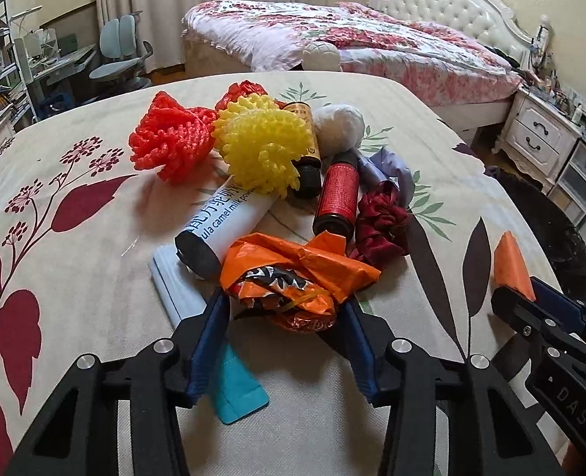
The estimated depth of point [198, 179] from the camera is 19.3 centimetres.
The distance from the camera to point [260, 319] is 13.1 centimetres.
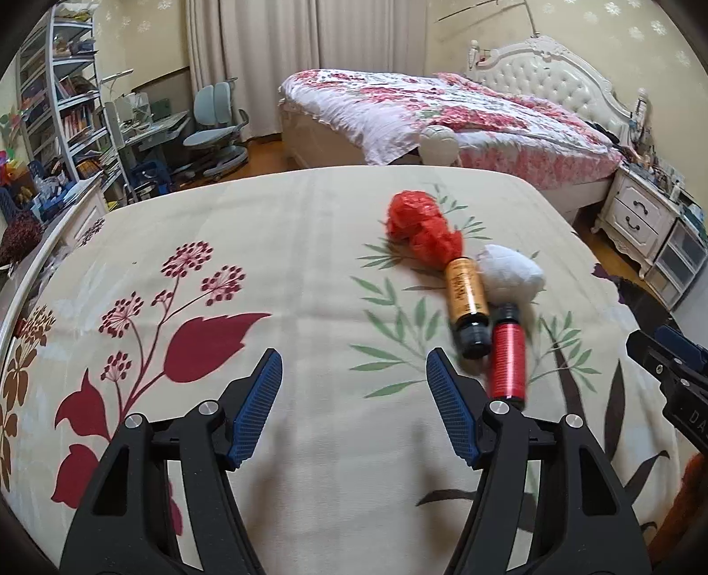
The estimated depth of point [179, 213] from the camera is 29.9 centimetres.
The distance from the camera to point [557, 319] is 17.4 centimetres.
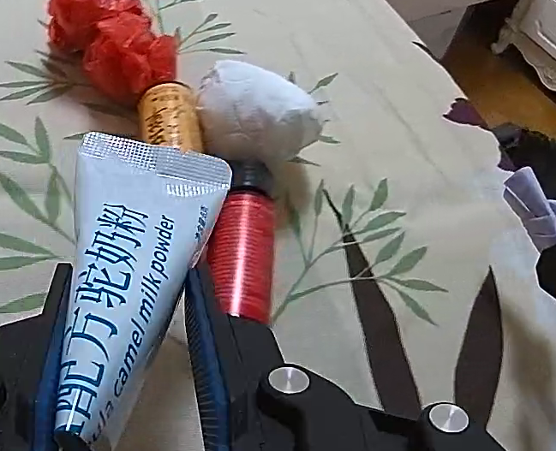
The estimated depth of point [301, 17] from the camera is 32.4 centimetres.
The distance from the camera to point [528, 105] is 174.0 centimetres.
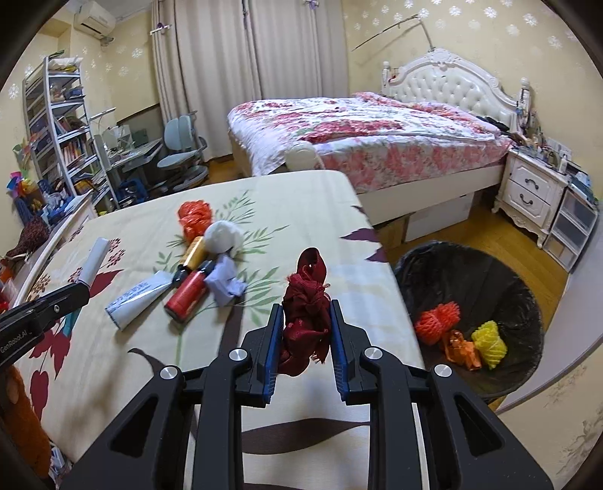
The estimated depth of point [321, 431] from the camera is 12.4 centimetres.
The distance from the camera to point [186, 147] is 214.5 centimetres.
